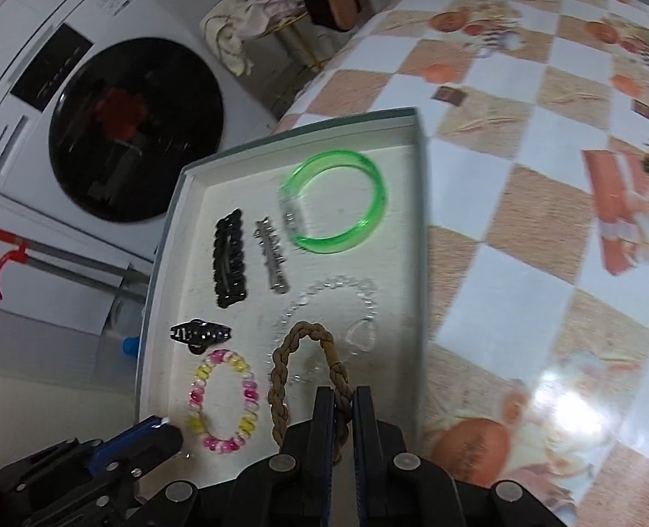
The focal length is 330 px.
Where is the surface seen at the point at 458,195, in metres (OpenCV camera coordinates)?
(0.086, -0.046, 0.202)

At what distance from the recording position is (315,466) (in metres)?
0.073

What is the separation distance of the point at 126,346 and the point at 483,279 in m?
0.899

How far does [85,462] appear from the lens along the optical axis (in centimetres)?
13.2

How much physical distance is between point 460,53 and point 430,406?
11.76 inches

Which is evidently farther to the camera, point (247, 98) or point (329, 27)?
point (247, 98)

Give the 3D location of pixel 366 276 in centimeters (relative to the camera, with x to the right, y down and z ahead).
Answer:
(2.6, 0.8, 20.4)

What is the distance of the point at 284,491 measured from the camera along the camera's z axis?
0.214 ft

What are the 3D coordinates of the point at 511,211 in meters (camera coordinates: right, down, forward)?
(0.116, -0.036, 0.183)

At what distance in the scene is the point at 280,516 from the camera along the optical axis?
0.192ft

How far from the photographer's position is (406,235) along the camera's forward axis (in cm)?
20.4

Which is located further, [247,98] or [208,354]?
[247,98]

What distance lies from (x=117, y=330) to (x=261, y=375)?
898 millimetres

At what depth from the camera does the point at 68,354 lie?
0.612m

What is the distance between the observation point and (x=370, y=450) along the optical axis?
79 mm

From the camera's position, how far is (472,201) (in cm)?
19.7

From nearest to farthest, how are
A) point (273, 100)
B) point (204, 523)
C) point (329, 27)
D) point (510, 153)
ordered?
point (204, 523) < point (510, 153) < point (329, 27) < point (273, 100)

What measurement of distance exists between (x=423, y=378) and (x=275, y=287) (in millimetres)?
115

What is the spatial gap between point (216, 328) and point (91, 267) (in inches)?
20.94

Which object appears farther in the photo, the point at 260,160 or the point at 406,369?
the point at 260,160

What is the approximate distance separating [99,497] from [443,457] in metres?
0.179

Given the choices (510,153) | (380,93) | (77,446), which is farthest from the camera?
(380,93)

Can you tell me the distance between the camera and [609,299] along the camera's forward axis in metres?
0.138
